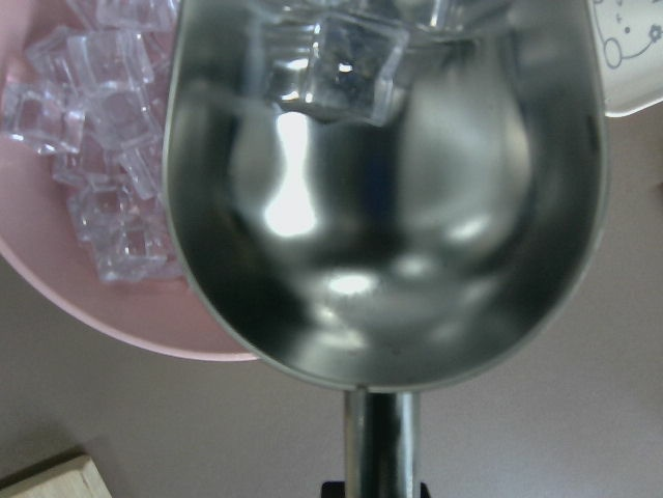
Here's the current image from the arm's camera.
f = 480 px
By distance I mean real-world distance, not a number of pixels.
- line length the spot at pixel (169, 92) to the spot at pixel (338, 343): 7.0 centimetres
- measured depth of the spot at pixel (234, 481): 29.5 centimetres
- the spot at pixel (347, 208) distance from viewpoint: 13.0 centimetres
